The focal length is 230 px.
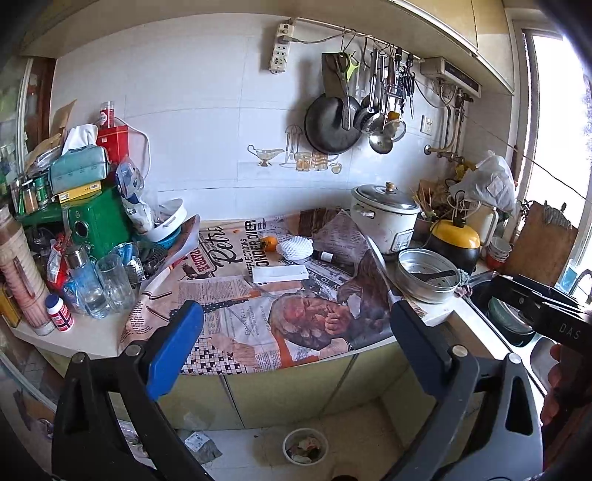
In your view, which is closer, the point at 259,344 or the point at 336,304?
the point at 259,344

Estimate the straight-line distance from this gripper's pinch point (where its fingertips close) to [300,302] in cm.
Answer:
44.9

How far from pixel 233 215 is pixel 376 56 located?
81.6 cm

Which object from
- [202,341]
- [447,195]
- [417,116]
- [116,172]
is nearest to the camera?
[202,341]

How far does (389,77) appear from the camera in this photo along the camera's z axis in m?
0.633

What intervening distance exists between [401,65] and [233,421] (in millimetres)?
1532

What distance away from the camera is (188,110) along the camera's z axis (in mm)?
616

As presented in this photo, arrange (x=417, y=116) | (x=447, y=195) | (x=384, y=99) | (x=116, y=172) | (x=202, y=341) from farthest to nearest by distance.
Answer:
(x=447, y=195) → (x=417, y=116) → (x=384, y=99) → (x=116, y=172) → (x=202, y=341)

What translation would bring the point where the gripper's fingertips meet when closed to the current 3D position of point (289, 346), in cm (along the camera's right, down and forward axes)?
(-1.4, 19.2, 30.9)

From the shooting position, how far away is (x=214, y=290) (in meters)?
0.564

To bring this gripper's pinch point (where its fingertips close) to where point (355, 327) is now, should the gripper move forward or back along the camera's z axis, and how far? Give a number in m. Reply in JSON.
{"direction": "forward", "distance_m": 0.368}

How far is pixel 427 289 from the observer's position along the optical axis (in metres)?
0.564

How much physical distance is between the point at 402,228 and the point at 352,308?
31.7cm

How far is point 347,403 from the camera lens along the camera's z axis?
0.786 metres

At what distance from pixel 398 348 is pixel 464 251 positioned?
424 millimetres

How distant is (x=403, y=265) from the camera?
0.706 metres

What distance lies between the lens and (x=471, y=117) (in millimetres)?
837

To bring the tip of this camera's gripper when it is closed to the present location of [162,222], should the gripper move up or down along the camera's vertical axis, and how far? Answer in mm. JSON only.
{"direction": "up", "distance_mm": 86}

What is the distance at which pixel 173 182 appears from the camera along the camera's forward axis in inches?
28.39

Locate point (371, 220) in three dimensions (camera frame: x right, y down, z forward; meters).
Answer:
(0.237, -0.057, 0.697)

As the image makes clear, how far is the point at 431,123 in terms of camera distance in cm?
85.2

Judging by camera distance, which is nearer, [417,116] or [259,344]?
[259,344]

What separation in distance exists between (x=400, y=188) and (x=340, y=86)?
0.576 metres

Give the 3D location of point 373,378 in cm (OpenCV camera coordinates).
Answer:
(27.6, 50.1, 67.3)

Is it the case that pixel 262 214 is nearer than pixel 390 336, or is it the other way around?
pixel 390 336

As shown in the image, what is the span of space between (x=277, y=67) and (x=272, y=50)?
0.081 m

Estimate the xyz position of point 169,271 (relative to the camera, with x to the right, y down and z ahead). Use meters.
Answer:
(-0.347, 0.089, 0.551)
